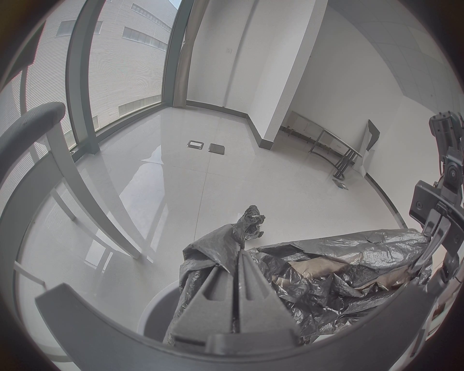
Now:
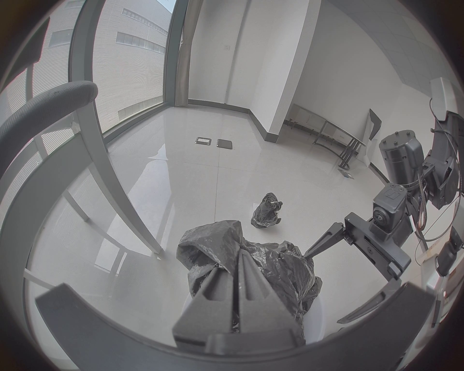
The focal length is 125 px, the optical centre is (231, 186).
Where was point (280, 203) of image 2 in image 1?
[263, 216]
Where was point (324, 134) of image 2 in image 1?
[321, 143]
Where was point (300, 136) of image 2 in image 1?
[296, 143]
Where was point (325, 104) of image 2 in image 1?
[324, 113]
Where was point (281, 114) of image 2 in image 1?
[277, 120]
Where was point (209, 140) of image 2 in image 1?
[201, 144]
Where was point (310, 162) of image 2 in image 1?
[304, 171]
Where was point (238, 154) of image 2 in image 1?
[229, 160]
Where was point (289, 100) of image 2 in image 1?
[286, 107]
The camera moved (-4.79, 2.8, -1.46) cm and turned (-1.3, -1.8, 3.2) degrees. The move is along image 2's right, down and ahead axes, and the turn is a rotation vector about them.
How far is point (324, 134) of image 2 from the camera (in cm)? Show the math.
In image 1: (321, 143)
Lens distortion: too large to triangulate
Estimated depth ≈ 208.9 cm
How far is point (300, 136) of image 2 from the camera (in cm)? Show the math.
In image 1: (296, 143)
Lens distortion: too large to triangulate
Estimated depth ≈ 181.2 cm
